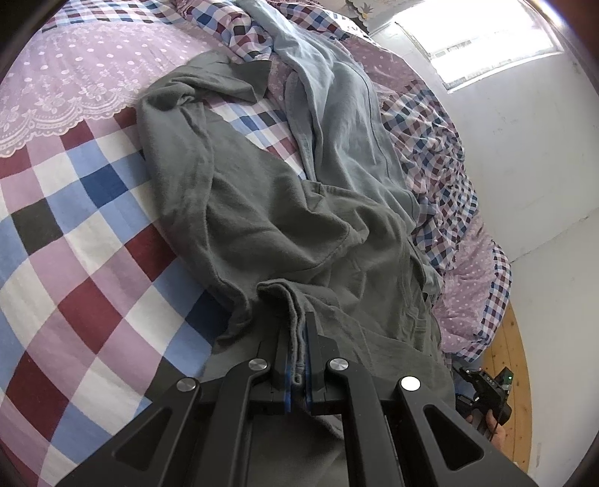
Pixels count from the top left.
Which is closest to the camera between the surface at (182, 272) and the surface at (403, 207)?
A. the surface at (182, 272) B. the surface at (403, 207)
-> A
please estimate depth for the surface at (288, 276)
A. 16.5 cm B. 24.2 cm
-> A
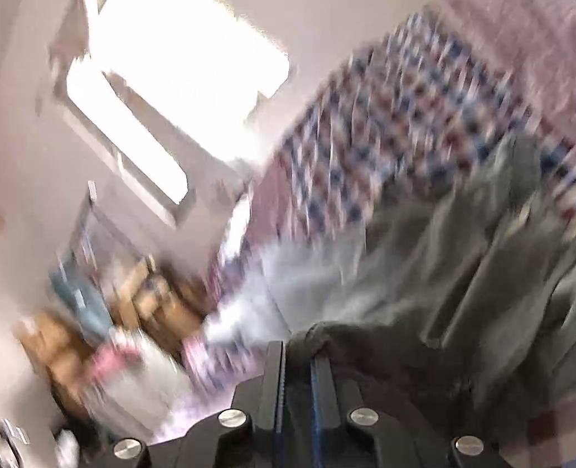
Which is closest to the camera between the surface at (70, 249) and the surface at (406, 27)?
A. the surface at (70, 249) B. the surface at (406, 27)
-> B
please estimate depth for the surface at (124, 381)
A. 255.8 cm B. 60.4 cm C. 526.5 cm D. 124.2 cm
-> D
